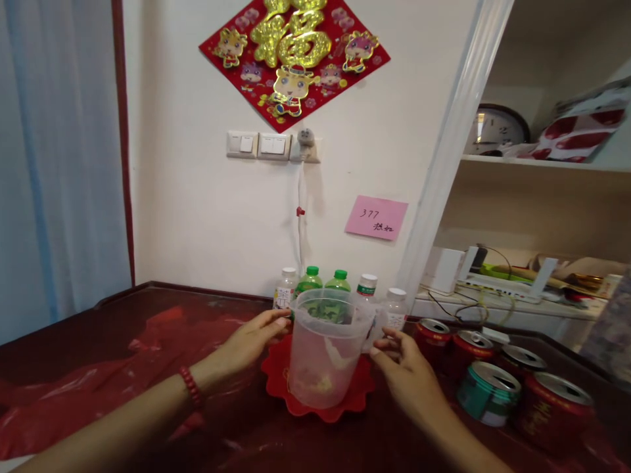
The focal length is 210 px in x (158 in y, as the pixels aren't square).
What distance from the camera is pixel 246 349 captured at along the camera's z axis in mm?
251

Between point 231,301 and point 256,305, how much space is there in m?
0.079

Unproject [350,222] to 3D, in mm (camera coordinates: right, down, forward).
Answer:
(97, -52, 584)

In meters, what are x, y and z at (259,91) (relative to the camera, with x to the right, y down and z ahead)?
(-0.141, -0.478, 0.508)

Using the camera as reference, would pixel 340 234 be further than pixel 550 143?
No

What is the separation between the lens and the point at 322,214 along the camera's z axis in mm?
583

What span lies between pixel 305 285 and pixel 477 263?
805mm

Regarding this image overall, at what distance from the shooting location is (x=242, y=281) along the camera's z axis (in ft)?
2.131

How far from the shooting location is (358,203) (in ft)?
1.885

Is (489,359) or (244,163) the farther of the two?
(244,163)

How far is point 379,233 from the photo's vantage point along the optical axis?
0.589m

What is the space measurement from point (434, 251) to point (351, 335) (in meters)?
0.522

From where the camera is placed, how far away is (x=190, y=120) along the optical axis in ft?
1.773

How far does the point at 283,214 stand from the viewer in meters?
0.591

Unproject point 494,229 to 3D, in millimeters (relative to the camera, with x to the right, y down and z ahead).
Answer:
(1074, -60, 1302)

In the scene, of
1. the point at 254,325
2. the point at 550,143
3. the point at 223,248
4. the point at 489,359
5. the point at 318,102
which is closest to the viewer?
the point at 254,325

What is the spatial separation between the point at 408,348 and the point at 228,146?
2.251ft

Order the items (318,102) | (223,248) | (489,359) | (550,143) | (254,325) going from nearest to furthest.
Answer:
1. (254,325)
2. (489,359)
3. (318,102)
4. (223,248)
5. (550,143)

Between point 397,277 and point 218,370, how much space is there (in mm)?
516

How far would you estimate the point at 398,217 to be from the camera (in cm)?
58.1

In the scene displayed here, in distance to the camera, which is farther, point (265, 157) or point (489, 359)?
point (265, 157)

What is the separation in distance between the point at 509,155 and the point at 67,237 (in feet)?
3.559

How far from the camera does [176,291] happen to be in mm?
642
